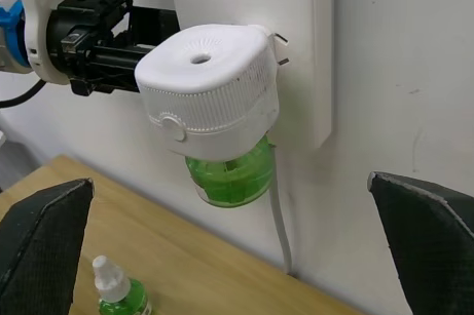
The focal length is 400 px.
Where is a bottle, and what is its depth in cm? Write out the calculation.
Position in the image: (123, 306)
Edges: (98, 309), (133, 279)
Apparent size = √((133 − 98)² + (309 − 279)²) = 46 px
True size ≈ 4.1 cm
Distance = focal length × true size / apparent size = 400 × 4.1 / 46 = 35.7 cm
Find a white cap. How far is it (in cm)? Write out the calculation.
Position in the image: (112, 283)
Edges: (99, 257), (121, 300)
Apparent size = √((121 − 99)² + (300 − 257)²) = 48 px
True size ≈ 4.2 cm
Distance = focal length × true size / apparent size = 400 × 4.2 / 48 = 35.0 cm
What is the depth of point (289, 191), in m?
0.33
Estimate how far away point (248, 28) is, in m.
0.19
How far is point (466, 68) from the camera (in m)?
0.18
